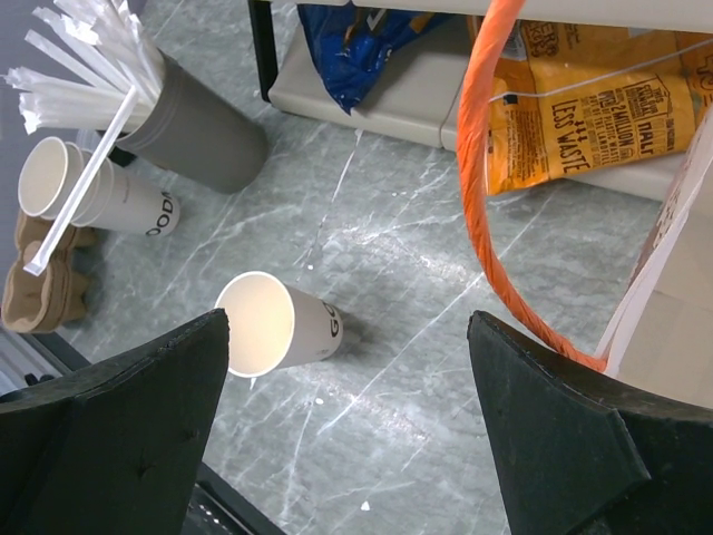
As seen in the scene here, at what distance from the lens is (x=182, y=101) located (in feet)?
1.404

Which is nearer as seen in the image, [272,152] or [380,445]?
[380,445]

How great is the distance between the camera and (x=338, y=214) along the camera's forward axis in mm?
483

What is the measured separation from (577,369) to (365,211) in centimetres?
38.7

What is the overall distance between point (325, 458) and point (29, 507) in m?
0.402

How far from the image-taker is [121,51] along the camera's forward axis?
376 millimetres

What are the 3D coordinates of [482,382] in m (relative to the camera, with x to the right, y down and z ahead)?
(0.036, 0.036, 0.133)

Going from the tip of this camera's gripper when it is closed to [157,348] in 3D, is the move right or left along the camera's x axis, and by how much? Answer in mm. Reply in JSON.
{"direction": "left", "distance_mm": 45}

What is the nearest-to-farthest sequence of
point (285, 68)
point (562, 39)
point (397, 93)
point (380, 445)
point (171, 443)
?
point (171, 443), point (562, 39), point (380, 445), point (397, 93), point (285, 68)

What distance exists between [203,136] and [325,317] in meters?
0.234

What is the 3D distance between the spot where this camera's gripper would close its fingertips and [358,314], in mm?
302

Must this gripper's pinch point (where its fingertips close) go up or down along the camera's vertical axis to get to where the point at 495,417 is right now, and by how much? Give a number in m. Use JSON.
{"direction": "down", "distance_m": 0.023}

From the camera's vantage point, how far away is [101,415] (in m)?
0.077

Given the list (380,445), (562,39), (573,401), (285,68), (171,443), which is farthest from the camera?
(285,68)

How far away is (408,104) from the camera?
44.1 cm

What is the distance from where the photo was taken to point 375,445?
41.6 centimetres

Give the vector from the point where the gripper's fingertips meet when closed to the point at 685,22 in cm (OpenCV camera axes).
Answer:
(13.4, -11.5, 2.4)

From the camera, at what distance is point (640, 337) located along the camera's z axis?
34.2cm

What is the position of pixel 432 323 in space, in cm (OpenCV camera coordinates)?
(6.4, 5.6, 41.5)

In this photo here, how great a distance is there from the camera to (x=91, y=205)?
0.477 meters

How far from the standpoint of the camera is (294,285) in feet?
1.606

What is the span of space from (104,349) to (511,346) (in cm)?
64.8

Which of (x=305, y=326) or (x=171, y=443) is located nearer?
(x=171, y=443)

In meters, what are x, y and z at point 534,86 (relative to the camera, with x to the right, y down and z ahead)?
(0.137, -0.144, 0.352)

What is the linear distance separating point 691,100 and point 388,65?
274 mm

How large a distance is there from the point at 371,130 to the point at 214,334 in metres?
0.383

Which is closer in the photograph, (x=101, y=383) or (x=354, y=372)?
(x=101, y=383)
